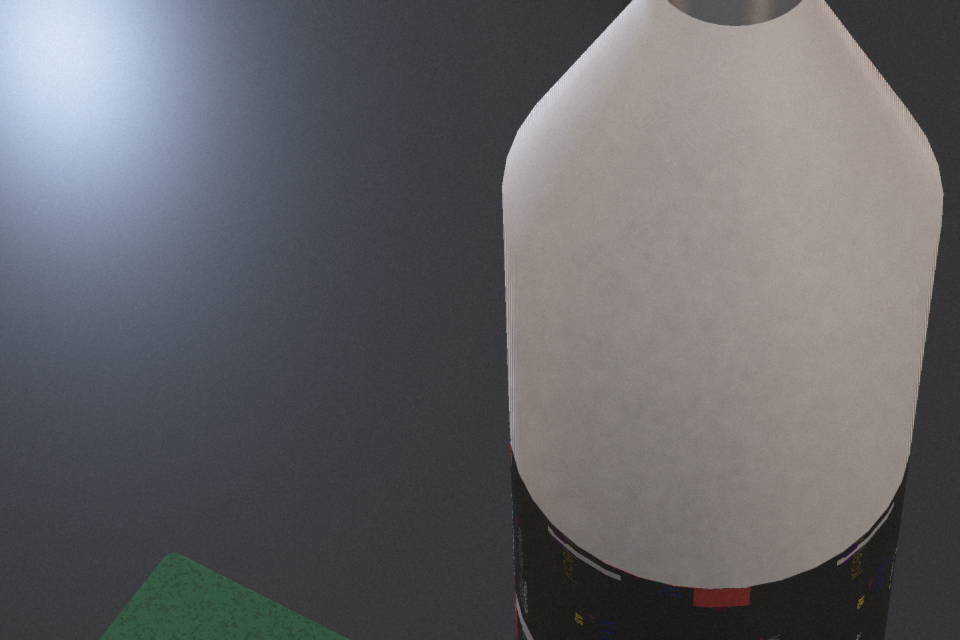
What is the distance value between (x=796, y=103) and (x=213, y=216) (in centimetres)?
37.7

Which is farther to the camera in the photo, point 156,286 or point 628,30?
point 156,286

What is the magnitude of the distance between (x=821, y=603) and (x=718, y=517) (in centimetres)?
4.9

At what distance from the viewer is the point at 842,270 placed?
592mm

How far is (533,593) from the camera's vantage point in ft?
2.295

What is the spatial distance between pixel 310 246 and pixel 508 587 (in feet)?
0.441

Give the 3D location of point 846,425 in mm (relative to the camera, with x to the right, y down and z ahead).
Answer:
(73, 21, 622)

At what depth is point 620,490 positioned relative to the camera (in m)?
0.636

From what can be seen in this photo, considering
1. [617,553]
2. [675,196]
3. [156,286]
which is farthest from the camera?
[156,286]

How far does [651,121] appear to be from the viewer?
1.903 ft

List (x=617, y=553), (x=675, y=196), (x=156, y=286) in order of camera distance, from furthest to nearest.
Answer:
1. (x=156, y=286)
2. (x=617, y=553)
3. (x=675, y=196)

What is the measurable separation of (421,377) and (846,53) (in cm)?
31.9

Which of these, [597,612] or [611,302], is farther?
[597,612]

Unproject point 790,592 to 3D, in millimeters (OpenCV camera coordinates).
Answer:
(66, 58, 661)

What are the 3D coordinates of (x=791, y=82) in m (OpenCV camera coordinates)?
(0.058, -0.044, 0.574)

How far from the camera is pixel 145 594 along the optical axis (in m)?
0.809

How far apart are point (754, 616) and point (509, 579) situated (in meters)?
0.186

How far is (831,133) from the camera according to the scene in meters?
0.582

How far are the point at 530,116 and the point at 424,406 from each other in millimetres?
262

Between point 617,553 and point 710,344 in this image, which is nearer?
point 710,344

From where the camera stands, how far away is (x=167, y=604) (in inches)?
31.76

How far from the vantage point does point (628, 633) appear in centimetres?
67.6

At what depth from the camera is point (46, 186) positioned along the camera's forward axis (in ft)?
3.070
